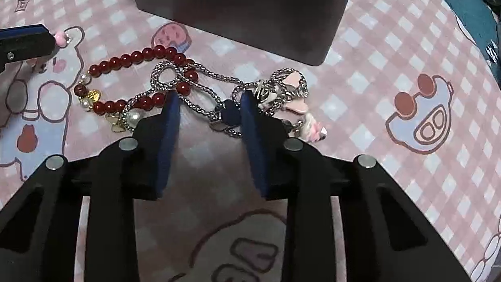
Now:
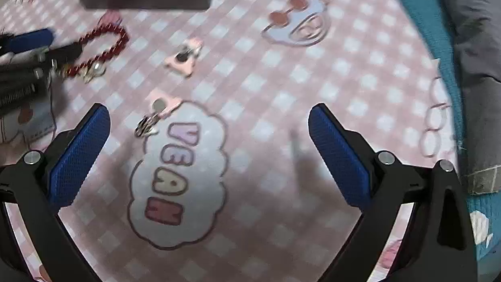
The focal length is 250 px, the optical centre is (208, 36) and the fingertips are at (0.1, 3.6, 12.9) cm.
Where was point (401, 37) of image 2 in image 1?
[499, 151]
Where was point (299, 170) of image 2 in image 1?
out of view
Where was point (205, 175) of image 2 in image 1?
out of view
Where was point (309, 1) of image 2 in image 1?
[436, 84]
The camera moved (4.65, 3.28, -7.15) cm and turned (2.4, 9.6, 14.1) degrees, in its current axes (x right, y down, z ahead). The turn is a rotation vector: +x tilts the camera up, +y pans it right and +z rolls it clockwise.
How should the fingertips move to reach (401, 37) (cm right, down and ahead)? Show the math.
Same point in image 1: (499, 151)
Lens distortion: too large to triangulate
Estimated depth ≈ 16.7 cm
Right of the camera ≈ 16.7 cm
Down from the camera ≈ 0.1 cm
From the fingertips = (right, down, depth) - fingertips = (16.7, 0.1, 16.7) - (0.1, 3.6, 12.9) = (16.6, -3.5, 3.8) cm
Between the fingers? no
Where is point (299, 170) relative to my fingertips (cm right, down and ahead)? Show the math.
Same point in image 1: out of view, so can't triangulate
Estimated depth ≈ 12.2 cm
Right of the camera ≈ 5.3 cm
Down from the camera ≈ 7.7 cm
From the fingertips = (right, down, depth) - fingertips = (5.3, 7.7, 12.2) - (0.1, 3.6, 12.9) = (5.2, 4.1, -0.7) cm
Between the fingers? no
